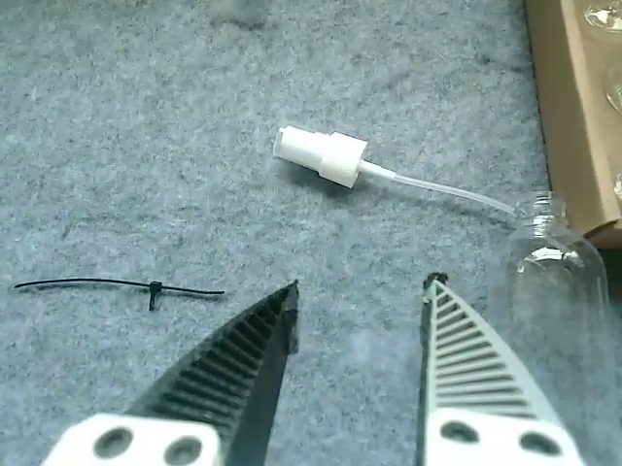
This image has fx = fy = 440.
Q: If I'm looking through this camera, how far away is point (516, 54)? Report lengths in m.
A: Approx. 0.222m.
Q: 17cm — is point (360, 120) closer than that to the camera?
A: No.
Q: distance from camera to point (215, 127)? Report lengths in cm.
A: Approx. 23.5cm.
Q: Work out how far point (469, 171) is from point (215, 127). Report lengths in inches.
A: Approx. 5.2in.
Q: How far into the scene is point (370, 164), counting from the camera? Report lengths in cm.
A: Approx. 20.3cm.
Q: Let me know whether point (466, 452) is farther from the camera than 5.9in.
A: No.
